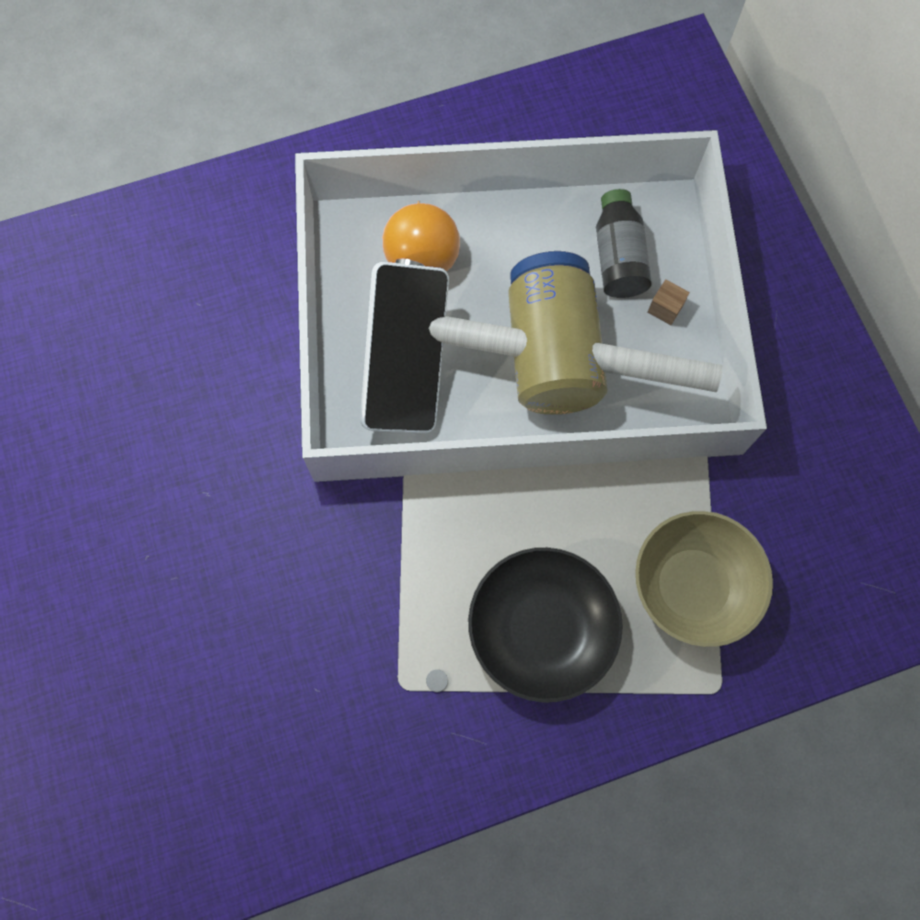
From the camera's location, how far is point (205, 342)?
97.7 centimetres

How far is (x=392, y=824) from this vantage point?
84.9cm

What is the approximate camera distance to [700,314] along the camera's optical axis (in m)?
0.986

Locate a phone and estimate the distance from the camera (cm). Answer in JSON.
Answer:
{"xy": [403, 348], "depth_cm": 90.7}

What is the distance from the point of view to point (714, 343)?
0.977m

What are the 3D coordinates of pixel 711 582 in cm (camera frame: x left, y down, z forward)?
(-22.5, 11.0, 90.6)

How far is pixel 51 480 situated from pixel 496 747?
0.472 m

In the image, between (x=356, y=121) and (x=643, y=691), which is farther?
(x=356, y=121)

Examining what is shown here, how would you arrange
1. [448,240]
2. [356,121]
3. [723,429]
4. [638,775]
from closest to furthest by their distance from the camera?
1. [723,429]
2. [448,240]
3. [356,121]
4. [638,775]

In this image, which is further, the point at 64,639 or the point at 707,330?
the point at 707,330

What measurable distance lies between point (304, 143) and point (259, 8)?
1.067 m

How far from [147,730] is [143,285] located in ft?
1.393

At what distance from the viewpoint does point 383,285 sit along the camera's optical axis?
2.917ft

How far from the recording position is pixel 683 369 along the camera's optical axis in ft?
2.910

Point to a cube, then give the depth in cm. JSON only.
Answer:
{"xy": [668, 302], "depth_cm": 96.1}

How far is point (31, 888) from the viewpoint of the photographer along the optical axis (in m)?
0.833

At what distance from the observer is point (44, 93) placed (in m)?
1.879

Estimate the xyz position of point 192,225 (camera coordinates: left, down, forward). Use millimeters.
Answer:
(267, -234, 1014)

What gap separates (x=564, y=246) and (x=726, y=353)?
0.631ft
